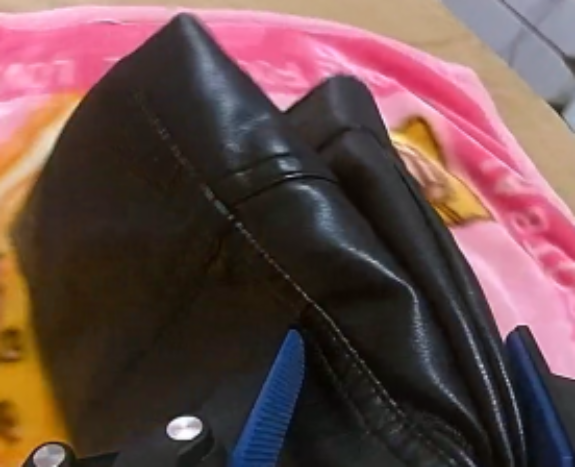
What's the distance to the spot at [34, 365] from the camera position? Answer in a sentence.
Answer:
In this image, the depth of the spot at [34, 365] is roughly 27.3 cm.
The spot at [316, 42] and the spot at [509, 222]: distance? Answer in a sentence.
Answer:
Between the spot at [316, 42] and the spot at [509, 222], the distance is 35.5 cm.
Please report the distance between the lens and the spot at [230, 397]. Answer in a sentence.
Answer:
The camera sees the spot at [230, 397] at a depth of 9.0 cm.
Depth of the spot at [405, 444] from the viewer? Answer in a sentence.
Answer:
Along the camera's viewing axis, the spot at [405, 444] is 8.8 cm out.
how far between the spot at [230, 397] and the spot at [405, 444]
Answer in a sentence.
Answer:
Taking depth into account, the spot at [230, 397] and the spot at [405, 444] are 3.6 cm apart.
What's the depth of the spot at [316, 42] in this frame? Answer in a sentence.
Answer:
The camera depth at the spot at [316, 42] is 62.0 cm.
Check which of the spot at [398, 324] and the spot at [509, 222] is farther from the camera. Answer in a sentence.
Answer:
In this photo, of the spot at [398, 324] and the spot at [509, 222], the more distant one is the spot at [509, 222].
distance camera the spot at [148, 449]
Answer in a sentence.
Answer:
From the viewpoint of this photo, the spot at [148, 449] is 7.5 cm away.
